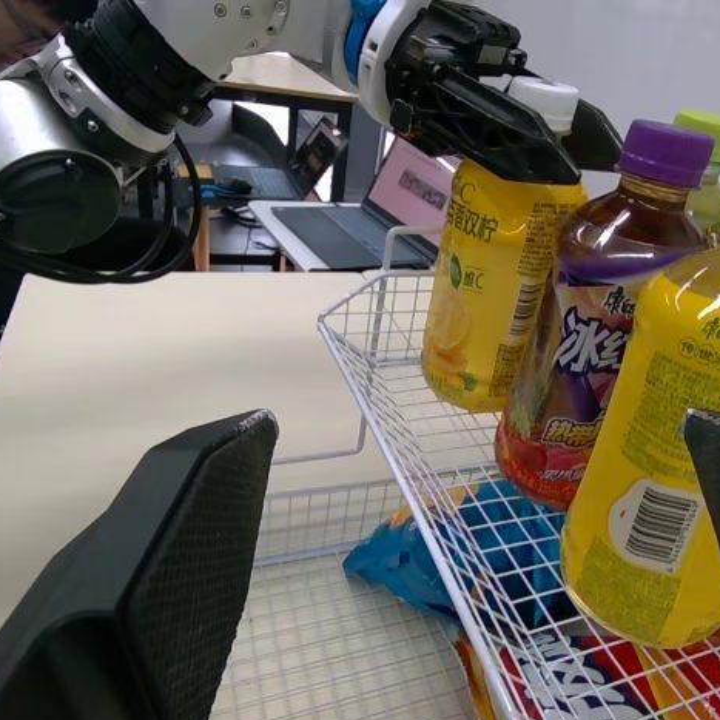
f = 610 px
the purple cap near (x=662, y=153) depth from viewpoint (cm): 19.0
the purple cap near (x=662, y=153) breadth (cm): 1.7
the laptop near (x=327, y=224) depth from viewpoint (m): 1.278
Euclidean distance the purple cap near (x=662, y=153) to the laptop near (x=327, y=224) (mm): 1156
